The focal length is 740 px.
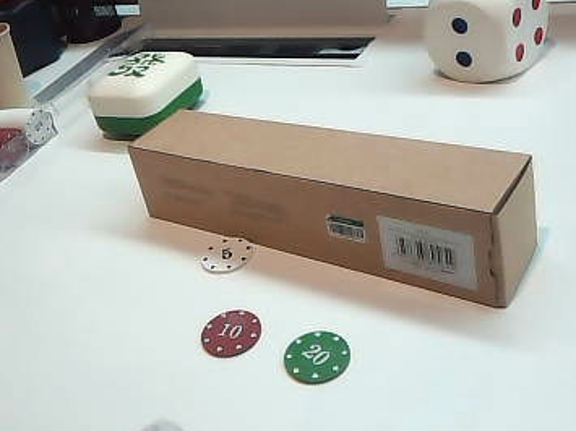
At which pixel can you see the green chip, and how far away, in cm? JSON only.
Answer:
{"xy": [317, 355], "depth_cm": 43.9}

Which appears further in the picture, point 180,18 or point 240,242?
point 180,18

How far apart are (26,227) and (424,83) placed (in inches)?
15.08

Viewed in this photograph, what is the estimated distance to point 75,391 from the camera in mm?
455

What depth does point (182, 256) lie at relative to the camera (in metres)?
0.55

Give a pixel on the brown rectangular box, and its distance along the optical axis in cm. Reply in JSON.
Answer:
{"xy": [338, 198], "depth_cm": 46.7}

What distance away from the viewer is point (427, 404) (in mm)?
399

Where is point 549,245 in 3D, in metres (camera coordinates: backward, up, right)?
(-0.479, -0.018, 0.162)

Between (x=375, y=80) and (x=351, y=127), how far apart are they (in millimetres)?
90

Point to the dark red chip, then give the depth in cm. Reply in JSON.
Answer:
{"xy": [232, 331], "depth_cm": 47.0}

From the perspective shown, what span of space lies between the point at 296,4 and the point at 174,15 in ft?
0.62

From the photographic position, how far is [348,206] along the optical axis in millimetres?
467

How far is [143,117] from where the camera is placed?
689 mm

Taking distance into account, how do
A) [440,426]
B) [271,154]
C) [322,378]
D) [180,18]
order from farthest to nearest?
[180,18], [271,154], [322,378], [440,426]

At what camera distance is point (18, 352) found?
0.50 meters

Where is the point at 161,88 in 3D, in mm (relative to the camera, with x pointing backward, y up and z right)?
(-693, 122, -121)

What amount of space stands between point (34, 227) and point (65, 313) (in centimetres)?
13.4

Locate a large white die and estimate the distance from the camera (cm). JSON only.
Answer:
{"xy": [484, 21], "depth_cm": 63.0}

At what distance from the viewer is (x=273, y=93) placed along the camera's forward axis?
0.74 meters

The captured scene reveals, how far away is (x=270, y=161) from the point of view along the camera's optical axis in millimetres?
501

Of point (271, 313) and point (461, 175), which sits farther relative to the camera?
point (271, 313)

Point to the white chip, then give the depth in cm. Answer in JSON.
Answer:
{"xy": [224, 255], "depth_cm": 53.5}

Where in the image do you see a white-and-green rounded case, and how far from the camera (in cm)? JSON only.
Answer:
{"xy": [143, 93], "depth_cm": 68.1}
